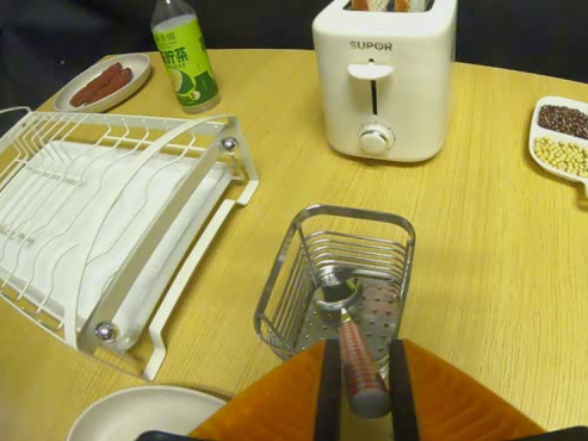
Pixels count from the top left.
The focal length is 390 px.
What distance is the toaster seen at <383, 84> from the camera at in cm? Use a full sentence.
The range from the camera to the toaster seen at <383, 84> is 29.5 cm.

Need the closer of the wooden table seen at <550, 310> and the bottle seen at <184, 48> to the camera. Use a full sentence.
Of the two, the wooden table seen at <550, 310> and the bottle seen at <184, 48>, the one nearest the camera is the wooden table.

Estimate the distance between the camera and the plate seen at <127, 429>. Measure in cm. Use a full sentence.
Along the camera's viewing axis, the plate seen at <127, 429> is 23.3 cm out.

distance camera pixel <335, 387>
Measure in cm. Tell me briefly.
Pixel <335, 387> sits 11.2 cm from the camera.

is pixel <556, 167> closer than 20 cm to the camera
No

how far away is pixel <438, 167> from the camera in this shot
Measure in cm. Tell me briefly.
The distance between the lens and pixel <438, 167> is 35.5 cm.

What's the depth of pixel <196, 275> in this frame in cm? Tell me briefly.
Pixel <196, 275> appears at a camera distance of 32.9 cm.

